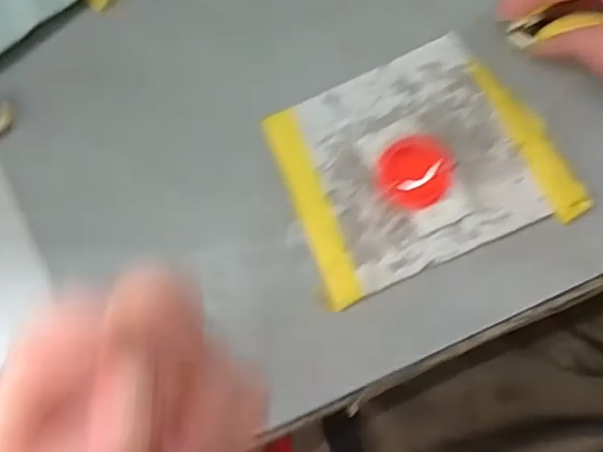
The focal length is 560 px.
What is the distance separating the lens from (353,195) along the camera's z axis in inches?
9.71

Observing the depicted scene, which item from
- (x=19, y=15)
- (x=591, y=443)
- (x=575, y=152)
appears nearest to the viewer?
(x=575, y=152)

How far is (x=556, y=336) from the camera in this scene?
353 mm

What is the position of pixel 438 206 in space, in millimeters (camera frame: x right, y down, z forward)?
(59, -8, 238)

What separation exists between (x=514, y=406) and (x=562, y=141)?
174 millimetres

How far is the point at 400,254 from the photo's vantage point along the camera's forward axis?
9.52 inches

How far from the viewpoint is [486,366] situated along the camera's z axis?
33.5cm

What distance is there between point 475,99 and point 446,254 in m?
0.068

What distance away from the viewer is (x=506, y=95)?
9.43 inches

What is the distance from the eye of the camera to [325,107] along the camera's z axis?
0.255 metres

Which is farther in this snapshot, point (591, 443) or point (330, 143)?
point (591, 443)

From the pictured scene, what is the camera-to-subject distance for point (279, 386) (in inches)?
9.77

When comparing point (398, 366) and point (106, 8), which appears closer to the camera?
point (398, 366)

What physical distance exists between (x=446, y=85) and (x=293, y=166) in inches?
2.95

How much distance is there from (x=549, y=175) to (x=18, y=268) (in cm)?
24.0

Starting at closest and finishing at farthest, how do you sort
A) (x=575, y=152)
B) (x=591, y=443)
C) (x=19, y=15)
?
1. (x=575, y=152)
2. (x=19, y=15)
3. (x=591, y=443)

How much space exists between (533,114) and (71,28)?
21.4 centimetres

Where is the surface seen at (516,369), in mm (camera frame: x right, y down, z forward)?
(132, 88, 333)

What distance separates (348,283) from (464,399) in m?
0.145

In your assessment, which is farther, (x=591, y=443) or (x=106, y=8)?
(x=591, y=443)

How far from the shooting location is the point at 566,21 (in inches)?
8.66

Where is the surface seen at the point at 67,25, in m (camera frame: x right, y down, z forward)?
(-0.108, -0.093, 0.277)

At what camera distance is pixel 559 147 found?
23.3 cm
